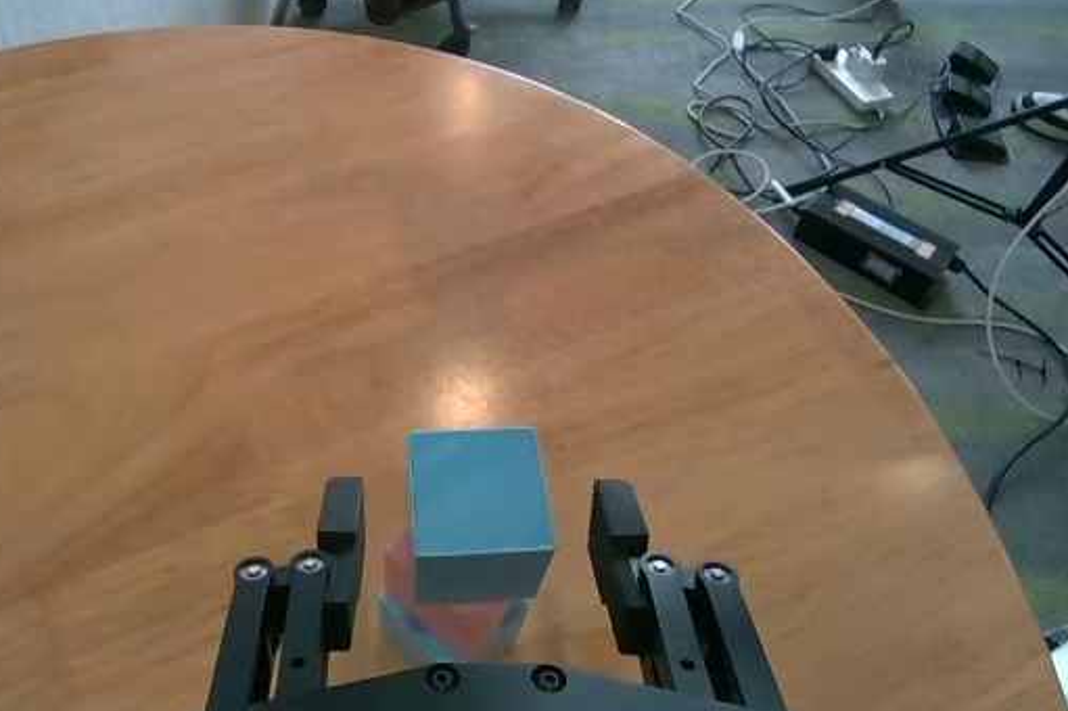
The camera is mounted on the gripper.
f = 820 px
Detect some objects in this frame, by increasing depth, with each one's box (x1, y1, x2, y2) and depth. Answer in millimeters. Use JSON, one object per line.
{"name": "light blue block", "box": [408, 429, 556, 602], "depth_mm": 171}
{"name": "red block", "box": [385, 531, 516, 661], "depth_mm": 208}
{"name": "light blue block", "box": [378, 594, 529, 665], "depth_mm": 227}
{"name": "black power adapter", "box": [794, 186, 959, 307], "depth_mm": 1262}
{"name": "white power strip", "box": [813, 44, 895, 113], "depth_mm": 1636}

